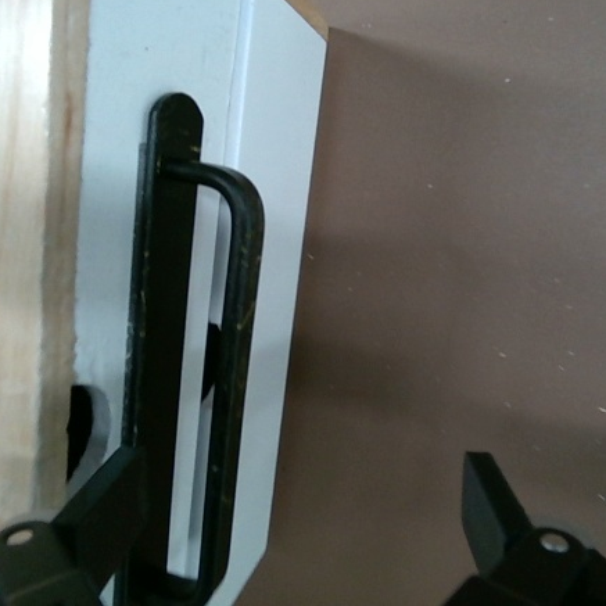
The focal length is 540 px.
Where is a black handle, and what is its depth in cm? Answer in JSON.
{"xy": [174, 168], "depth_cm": 16.9}
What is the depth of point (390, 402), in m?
0.333
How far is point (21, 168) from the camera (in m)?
0.128
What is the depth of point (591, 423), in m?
0.305
